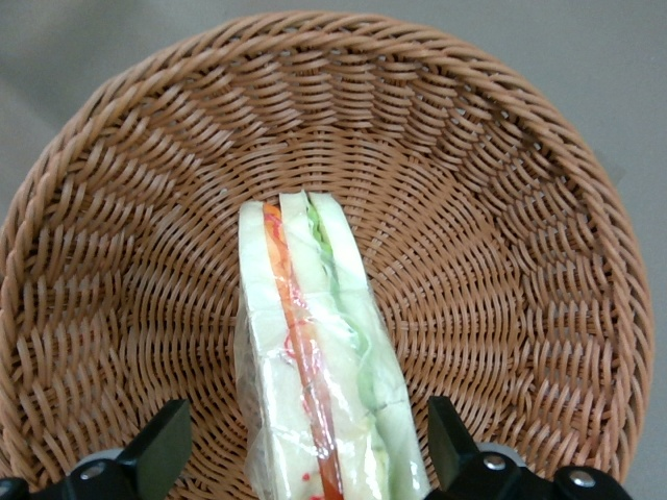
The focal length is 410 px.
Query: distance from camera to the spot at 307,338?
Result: 5.7 in or so.
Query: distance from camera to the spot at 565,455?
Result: 7.7 in or so.
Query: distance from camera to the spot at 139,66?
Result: 6.7 in or so.
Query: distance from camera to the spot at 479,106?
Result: 7.3 in or so.
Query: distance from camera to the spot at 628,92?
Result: 9.6 in or so.
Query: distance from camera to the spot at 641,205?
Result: 9.6 in or so.
